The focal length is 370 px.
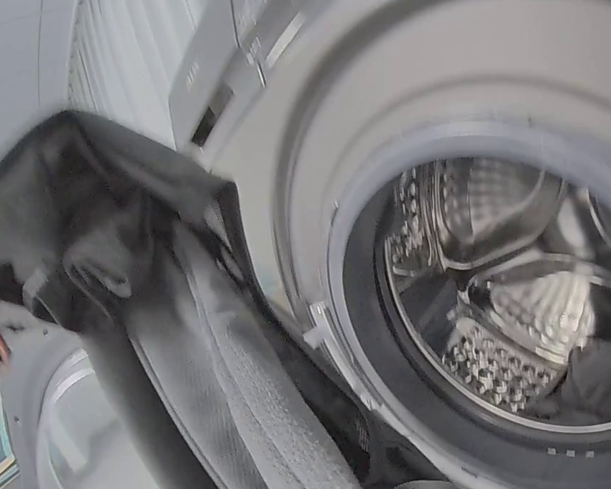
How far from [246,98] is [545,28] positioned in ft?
0.808

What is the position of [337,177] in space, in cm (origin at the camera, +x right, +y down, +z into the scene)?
(2.3, -5.2, 29.6)

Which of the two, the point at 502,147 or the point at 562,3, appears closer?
the point at 562,3

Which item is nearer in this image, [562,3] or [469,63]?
[562,3]

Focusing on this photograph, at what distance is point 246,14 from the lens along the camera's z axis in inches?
11.08

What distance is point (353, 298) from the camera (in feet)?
1.140

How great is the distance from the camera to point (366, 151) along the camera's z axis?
0.263 meters

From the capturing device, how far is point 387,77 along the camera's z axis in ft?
0.737

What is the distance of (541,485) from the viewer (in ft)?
0.780

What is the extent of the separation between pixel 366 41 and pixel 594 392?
15.03 inches

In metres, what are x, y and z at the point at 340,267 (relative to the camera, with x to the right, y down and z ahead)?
(0.029, 0.020, 0.326)

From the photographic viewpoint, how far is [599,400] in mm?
279

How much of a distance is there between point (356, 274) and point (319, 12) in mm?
213

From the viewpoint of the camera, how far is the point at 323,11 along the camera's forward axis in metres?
0.229

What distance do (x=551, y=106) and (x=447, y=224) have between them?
0.439 meters

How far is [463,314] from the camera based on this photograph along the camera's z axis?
0.591 metres

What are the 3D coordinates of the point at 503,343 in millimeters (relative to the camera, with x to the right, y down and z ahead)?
(314, 159, 532)

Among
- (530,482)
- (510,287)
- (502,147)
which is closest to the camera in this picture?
(502,147)

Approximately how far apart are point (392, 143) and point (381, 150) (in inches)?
0.45

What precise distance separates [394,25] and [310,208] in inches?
6.72

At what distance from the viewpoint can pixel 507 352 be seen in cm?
51.9

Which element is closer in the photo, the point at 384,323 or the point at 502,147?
the point at 502,147

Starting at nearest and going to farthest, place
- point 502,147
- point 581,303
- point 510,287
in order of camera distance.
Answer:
point 502,147 → point 581,303 → point 510,287
